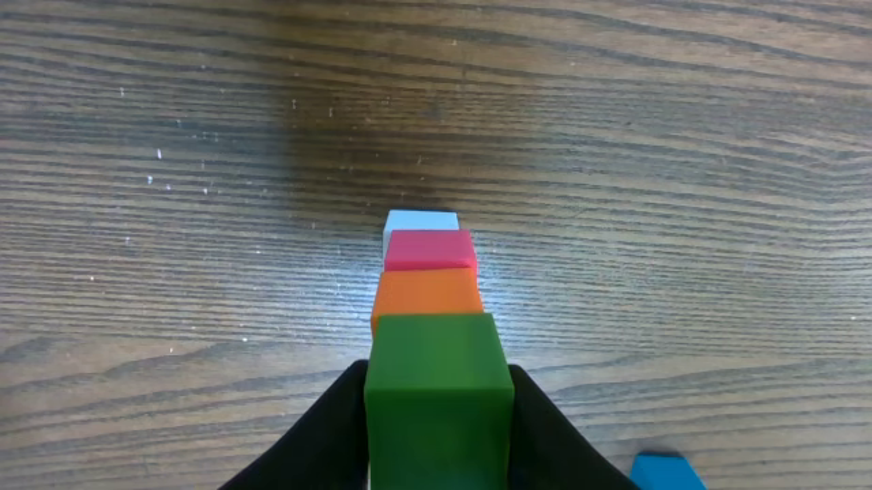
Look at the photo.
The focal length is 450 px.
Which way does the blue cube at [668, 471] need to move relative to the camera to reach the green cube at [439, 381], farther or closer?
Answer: Closer
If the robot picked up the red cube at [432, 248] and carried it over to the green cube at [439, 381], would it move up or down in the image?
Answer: Down
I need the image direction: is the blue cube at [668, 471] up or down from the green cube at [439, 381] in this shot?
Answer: Down
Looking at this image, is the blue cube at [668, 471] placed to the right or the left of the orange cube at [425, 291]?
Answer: Right
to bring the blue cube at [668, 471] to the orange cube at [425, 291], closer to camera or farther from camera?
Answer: Closer
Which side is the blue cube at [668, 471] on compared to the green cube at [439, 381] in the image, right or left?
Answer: Right
